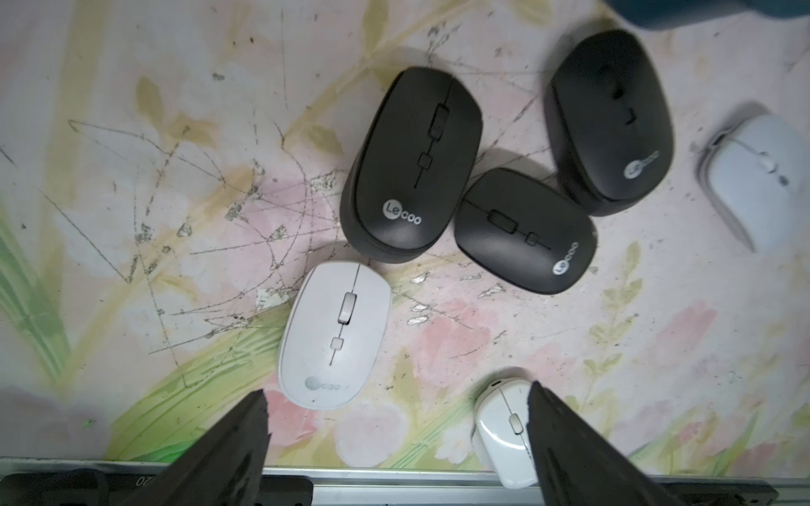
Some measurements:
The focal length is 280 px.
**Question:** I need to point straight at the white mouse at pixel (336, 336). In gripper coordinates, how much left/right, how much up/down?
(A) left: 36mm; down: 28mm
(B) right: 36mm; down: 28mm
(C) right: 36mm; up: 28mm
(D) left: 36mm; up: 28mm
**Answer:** A

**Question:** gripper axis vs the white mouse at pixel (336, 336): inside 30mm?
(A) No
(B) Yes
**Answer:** A

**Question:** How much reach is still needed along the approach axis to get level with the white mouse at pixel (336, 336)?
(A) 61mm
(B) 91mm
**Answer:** A

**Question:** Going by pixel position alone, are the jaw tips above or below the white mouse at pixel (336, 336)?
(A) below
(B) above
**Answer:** A

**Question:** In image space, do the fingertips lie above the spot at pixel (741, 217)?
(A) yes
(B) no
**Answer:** B

